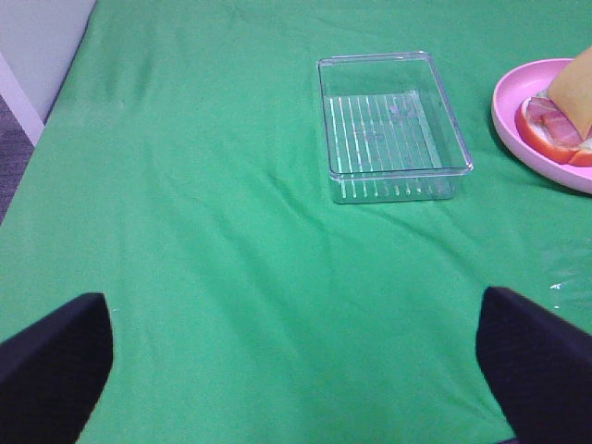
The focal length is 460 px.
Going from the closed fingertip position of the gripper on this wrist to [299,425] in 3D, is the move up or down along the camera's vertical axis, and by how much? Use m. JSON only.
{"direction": "down", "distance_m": 0.128}

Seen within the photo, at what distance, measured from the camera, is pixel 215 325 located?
0.38 metres

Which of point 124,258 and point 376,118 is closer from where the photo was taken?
point 124,258

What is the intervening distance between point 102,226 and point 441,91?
0.38 m

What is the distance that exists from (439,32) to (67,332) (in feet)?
2.18

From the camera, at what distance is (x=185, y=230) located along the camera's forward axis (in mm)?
440

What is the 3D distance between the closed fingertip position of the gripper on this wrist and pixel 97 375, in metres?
0.05

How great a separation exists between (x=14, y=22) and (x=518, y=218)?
1.837 feet

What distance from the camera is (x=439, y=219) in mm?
442

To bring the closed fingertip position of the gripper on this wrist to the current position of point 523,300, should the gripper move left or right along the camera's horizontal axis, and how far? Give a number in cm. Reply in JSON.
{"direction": "right", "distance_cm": 5.4}

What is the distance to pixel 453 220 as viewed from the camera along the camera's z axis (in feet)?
1.45

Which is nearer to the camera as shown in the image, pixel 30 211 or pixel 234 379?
pixel 234 379

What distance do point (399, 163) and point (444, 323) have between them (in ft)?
0.60

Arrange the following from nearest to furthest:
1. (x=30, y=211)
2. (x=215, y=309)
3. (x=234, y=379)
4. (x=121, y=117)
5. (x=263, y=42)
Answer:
(x=234, y=379) < (x=215, y=309) < (x=30, y=211) < (x=121, y=117) < (x=263, y=42)

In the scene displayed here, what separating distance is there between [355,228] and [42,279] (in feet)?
0.94

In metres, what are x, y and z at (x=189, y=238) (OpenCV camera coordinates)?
(-0.100, 0.035, 0.435)

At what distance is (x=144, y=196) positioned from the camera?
47.0 cm

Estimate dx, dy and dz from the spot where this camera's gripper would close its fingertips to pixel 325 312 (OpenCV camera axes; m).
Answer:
(0.026, 0.061, 0.261)

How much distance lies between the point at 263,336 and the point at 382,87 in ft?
1.14

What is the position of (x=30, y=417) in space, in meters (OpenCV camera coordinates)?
(-0.049, 0.040, 0.086)

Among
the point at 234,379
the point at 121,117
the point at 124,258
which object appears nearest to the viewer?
the point at 234,379

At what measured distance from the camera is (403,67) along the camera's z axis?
0.55 meters

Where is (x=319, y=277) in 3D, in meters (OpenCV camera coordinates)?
(0.022, 0.067, 0.404)

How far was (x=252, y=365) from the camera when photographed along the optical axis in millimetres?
355

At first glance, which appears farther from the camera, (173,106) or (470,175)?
(173,106)

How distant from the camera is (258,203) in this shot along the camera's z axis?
1.510ft

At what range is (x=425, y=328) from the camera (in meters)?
0.37
